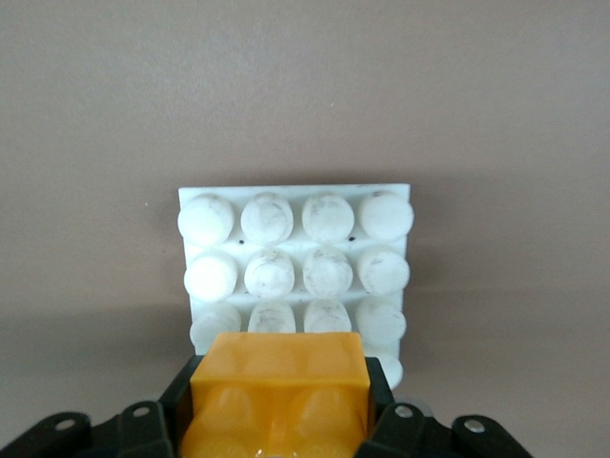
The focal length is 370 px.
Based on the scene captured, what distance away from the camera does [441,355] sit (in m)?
0.239

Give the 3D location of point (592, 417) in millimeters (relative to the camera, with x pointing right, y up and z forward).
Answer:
(203, -132, 262)

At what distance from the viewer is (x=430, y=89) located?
188 millimetres

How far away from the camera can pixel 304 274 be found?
7.28 inches

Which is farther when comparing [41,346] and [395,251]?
[41,346]

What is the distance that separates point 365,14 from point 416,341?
187mm

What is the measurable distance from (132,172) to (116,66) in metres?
0.051

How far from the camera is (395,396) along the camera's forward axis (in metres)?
0.247

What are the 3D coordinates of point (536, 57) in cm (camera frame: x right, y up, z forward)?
(11.6, 8.9, 18.6)

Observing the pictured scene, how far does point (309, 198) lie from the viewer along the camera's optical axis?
18.1 centimetres

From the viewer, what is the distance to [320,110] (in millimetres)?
188

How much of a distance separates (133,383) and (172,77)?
183mm

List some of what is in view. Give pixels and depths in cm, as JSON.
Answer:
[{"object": "yellow block", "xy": [279, 383], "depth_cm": 12.0}]

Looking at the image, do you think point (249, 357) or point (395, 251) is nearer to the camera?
point (249, 357)

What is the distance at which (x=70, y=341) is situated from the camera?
0.721 feet

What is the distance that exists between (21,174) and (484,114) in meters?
0.243

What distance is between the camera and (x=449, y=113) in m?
0.192

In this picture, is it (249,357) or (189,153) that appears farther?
(189,153)
